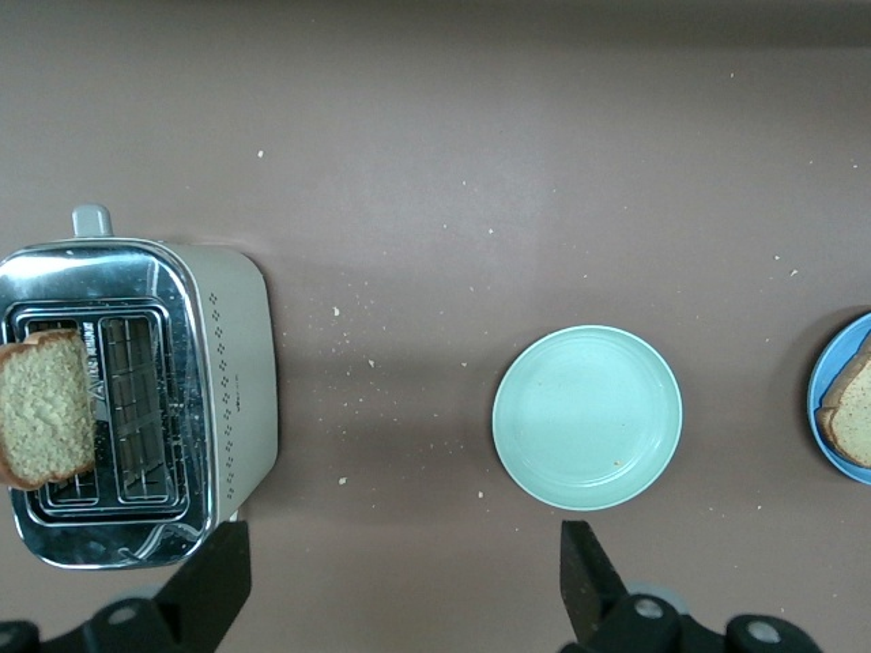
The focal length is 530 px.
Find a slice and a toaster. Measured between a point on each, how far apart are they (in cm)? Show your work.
Slice: pixel (46, 415), depth ≈ 36.5 cm
Toaster: pixel (170, 319), depth ≈ 37.2 cm
Offset in the image plane ≈ 10.7 cm
Depth offset = 37.2 − 36.5 = 0.7 cm
Total distance = √(offset in the image plane² + depth offset²) = √(10.7² + 0.7²) = 10.7 cm
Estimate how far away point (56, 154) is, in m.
0.533
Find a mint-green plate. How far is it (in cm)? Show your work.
Pixel: (588, 411)
Edges: (493, 417), (681, 417)
Size in pixels = 681 − 493 = 188 px
Actual size ≈ 19.9 cm
Depth = focal length × actual size / size in pixels = 530 × 19.9 / 188 = 56.1 cm
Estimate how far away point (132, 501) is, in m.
0.389
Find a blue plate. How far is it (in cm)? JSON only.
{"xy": [848, 340], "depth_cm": 54.9}
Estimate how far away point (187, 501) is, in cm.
39.0
